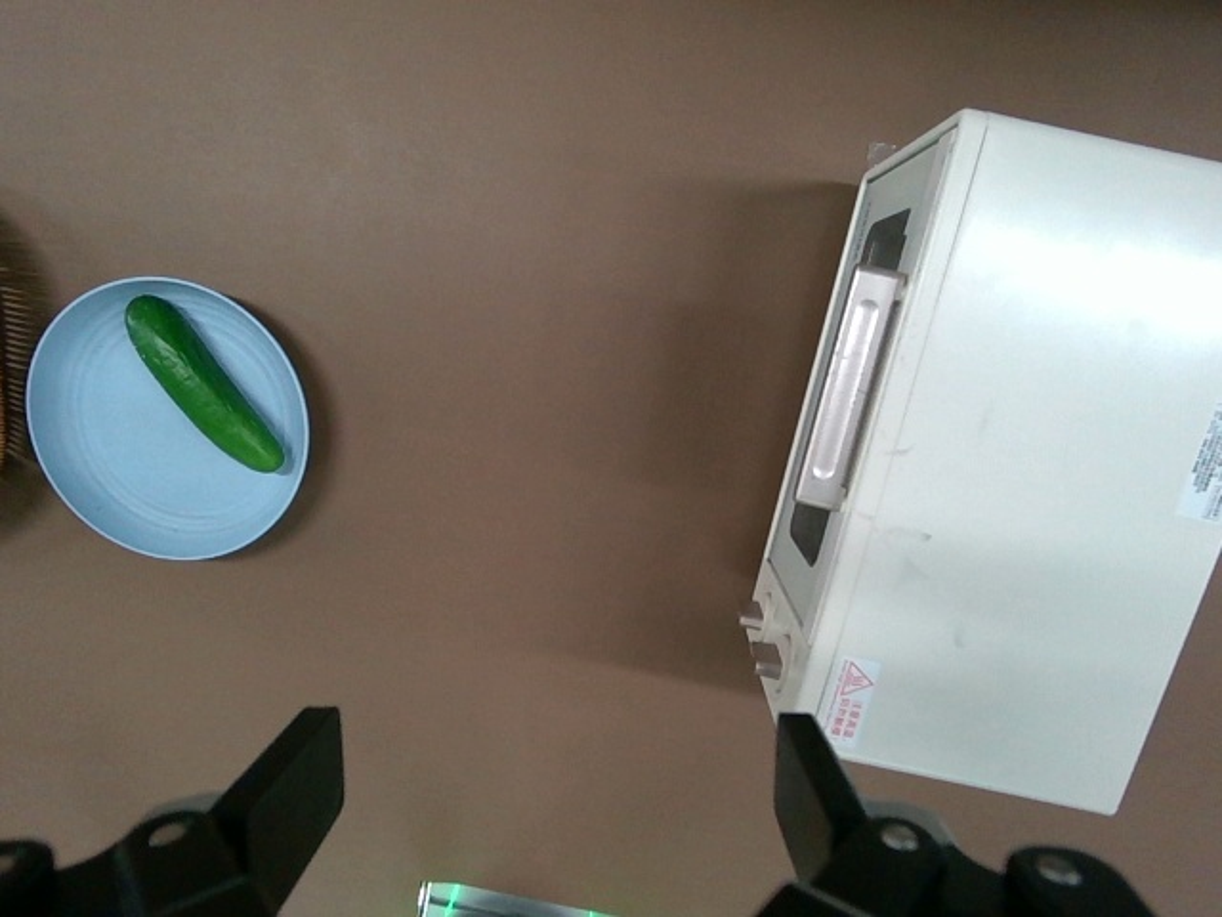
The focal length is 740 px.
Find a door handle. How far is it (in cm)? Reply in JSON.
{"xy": [841, 400], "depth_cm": 40.2}
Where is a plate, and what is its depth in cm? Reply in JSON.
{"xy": [117, 478], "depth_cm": 61.0}
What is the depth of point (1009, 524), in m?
0.395
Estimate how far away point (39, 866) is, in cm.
9.5
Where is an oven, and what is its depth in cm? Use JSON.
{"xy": [1032, 459], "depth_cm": 38.8}
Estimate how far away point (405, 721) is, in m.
0.657
